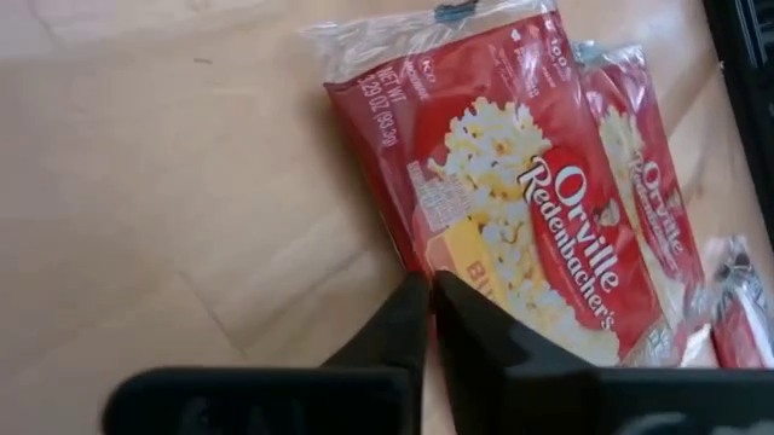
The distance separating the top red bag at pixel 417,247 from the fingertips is 14 millimeters.
